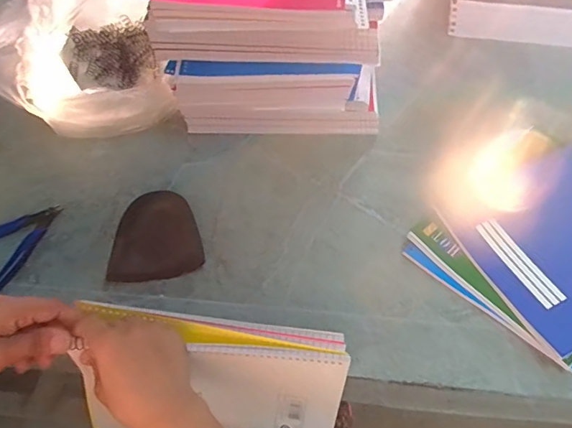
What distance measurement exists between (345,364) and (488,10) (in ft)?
1.913

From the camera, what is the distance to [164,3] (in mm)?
473

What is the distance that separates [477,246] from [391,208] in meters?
0.105

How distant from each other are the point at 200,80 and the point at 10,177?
302mm

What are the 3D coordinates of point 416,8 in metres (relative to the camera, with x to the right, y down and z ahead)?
(0.210, -0.329, 0.762)

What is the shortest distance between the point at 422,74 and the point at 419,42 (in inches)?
2.54

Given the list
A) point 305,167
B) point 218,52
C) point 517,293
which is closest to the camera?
point 517,293

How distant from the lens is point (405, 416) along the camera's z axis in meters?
1.241

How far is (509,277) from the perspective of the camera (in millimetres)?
488

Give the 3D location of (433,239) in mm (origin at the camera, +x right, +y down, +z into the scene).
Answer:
(163, 28, 517)

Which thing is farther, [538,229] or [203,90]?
[203,90]

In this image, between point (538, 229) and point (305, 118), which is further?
point (305, 118)

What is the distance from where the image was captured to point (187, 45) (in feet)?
1.742

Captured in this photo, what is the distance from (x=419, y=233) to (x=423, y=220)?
0.062 feet

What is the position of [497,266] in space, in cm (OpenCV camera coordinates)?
(22.4, 5.6, 49.5)

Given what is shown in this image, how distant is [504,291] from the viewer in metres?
0.482

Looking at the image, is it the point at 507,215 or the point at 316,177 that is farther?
the point at 316,177

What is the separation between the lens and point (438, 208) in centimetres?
53.6

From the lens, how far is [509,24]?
71.7cm

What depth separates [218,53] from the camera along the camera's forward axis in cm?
54.0

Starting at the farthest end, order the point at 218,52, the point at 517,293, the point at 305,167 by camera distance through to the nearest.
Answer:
the point at 305,167, the point at 218,52, the point at 517,293

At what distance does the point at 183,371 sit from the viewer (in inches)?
14.57

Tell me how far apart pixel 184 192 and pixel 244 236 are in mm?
106
